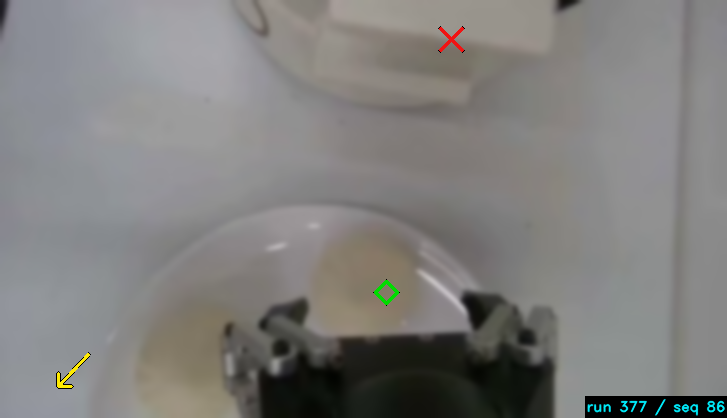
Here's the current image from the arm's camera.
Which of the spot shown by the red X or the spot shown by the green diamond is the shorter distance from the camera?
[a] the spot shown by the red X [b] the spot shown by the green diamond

a

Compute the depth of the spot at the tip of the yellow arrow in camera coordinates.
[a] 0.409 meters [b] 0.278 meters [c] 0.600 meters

b

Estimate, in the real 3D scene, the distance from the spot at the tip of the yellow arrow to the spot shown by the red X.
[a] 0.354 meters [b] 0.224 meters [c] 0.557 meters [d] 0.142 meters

a

